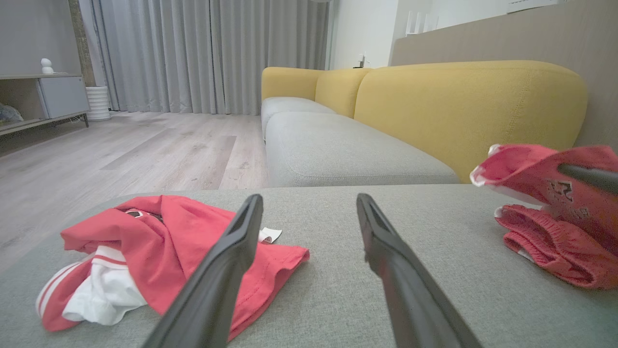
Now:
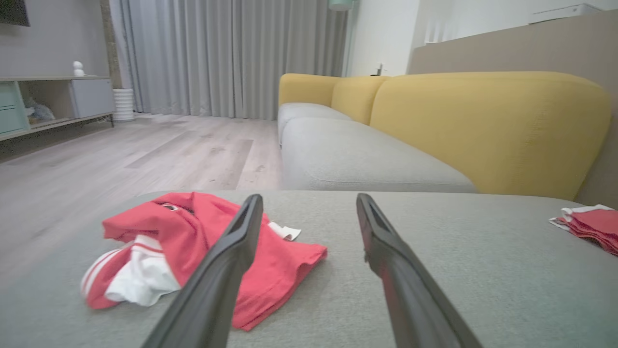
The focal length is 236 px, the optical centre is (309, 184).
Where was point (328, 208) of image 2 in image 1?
[311, 205]
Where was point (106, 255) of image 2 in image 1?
[64, 270]
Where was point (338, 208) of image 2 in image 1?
[321, 205]
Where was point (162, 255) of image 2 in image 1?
[125, 267]
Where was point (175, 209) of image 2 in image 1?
[140, 215]
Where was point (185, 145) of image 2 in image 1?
[165, 143]
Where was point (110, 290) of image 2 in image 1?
[67, 309]
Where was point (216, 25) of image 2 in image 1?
[193, 17]
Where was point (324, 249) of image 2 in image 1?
[306, 251]
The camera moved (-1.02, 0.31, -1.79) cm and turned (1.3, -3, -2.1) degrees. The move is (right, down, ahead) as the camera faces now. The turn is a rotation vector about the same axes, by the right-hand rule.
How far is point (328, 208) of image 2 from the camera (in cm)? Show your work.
Match in image 1: (311, 205)
Lens distortion: small
Corrected for the turn = (311, 205) rotated by (-1.3, 3, 2.1) degrees = (323, 211)
Parallax in x = 323 − 328 = -5 px, too small to triangulate
Depth ≈ 40.0 cm
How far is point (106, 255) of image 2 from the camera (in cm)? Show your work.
Match in image 1: (64, 270)
Lens distortion: too large to triangulate
Depth ≈ 23.0 cm
